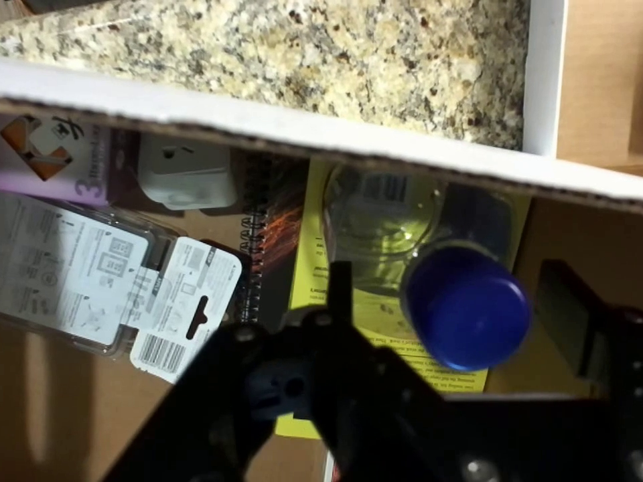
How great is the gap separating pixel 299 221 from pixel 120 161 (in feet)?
0.364

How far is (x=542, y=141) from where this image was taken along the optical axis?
30.5 cm

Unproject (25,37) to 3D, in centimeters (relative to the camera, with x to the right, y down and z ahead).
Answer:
(-17.5, -12.1, 30.7)

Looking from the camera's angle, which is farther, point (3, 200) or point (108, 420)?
point (108, 420)

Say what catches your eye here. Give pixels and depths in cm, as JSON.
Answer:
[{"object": "blue-capped bottle", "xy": [475, 311], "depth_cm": 11.6}]

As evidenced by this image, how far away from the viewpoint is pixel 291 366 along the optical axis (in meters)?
0.115

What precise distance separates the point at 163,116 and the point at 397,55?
27.2 centimetres

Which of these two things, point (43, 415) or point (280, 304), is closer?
point (280, 304)

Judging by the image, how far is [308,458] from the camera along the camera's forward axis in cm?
39.4

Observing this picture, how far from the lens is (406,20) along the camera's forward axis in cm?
31.0

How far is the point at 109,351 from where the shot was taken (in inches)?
13.30

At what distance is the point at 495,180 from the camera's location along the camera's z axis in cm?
7.8

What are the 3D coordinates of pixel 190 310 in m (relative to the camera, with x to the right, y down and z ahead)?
(-0.086, 0.046, 0.331)

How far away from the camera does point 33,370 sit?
1.190 feet

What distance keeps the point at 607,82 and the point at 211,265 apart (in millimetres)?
294

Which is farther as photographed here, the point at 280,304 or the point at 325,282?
the point at 280,304

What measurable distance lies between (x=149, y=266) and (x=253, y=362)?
9.28 inches

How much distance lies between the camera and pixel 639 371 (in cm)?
9.0
